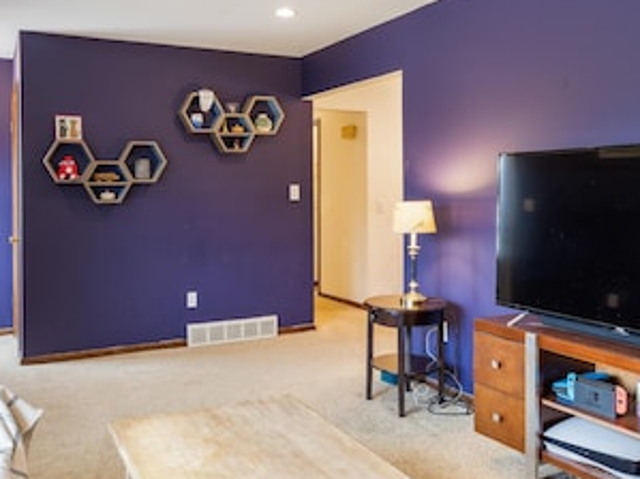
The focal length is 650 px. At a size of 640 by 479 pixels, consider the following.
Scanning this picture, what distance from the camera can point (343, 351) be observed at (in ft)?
16.6

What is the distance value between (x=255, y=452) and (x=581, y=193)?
172cm

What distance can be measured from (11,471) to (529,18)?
10.1 feet

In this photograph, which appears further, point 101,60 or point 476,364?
point 101,60

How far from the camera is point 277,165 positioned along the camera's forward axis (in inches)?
217

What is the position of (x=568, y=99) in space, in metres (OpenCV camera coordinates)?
(1.19, -0.69, 3.22)

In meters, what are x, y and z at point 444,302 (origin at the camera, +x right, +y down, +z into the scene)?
(0.72, 0.36, 3.90)

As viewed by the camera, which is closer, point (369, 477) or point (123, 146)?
point (369, 477)

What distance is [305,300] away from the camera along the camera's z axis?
573cm

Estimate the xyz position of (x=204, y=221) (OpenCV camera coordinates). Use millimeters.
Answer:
(-954, -155, 5225)

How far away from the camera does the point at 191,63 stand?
5.09m

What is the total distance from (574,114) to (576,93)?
10cm

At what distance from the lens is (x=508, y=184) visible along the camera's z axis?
3.13m

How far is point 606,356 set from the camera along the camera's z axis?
2.60m

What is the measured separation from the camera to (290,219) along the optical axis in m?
5.61

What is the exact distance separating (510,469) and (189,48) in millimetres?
3788

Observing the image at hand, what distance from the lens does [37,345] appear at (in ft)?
15.1

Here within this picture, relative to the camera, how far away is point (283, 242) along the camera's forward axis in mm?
5594

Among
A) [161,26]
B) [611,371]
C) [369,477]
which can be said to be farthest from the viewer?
[161,26]

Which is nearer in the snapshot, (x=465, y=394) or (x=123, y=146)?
(x=465, y=394)

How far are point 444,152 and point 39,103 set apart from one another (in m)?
2.89

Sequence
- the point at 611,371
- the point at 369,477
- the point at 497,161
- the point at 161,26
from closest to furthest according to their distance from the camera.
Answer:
the point at 369,477 → the point at 611,371 → the point at 497,161 → the point at 161,26

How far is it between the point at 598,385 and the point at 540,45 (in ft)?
5.52
